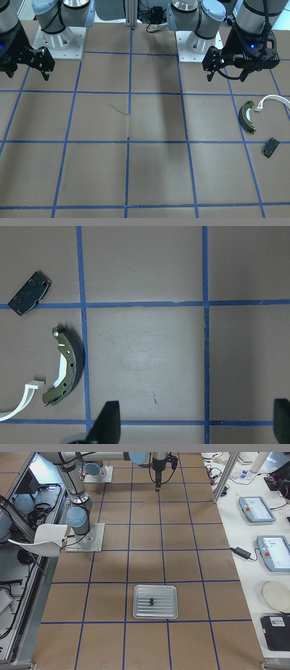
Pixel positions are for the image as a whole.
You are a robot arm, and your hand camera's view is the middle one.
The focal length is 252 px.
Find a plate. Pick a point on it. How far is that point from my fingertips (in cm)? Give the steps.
Where the fingertips would meet: pixel (195, 404), depth ~ 16.0 cm
Plate: pixel (30, 293), depth ~ 48.3 cm
Forward = object depth - fingertip depth = 48.3 - 16.0 = 32.3 cm
Right of the fingertips ~ -29.0 cm
Down from the fingertips ~ -9.6 cm
Total distance = sqrt(forward**2 + right**2 + down**2) = sqrt(32.3**2 + (-29.0)**2 + (-9.6)**2) = 44.5 cm
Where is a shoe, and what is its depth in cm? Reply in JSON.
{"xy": [68, 365], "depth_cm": 48.0}
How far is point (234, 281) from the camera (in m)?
0.478
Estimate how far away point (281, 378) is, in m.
0.491
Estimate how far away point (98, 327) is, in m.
0.495
